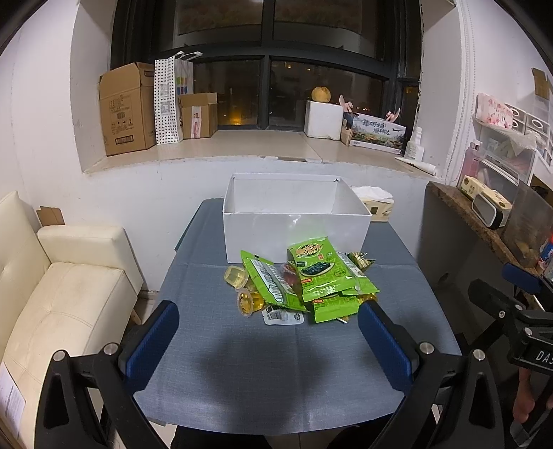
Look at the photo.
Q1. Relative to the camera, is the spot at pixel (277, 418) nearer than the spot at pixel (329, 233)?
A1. yes

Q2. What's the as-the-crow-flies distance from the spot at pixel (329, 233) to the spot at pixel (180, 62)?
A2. 0.951 m

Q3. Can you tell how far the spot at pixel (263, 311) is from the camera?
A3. 0.333 m

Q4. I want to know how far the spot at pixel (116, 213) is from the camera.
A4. 0.697 m

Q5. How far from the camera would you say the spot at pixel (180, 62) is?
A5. 0.697 m

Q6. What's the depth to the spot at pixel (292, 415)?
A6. 0.199 m

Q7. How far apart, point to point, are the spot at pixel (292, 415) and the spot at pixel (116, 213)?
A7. 0.880 m

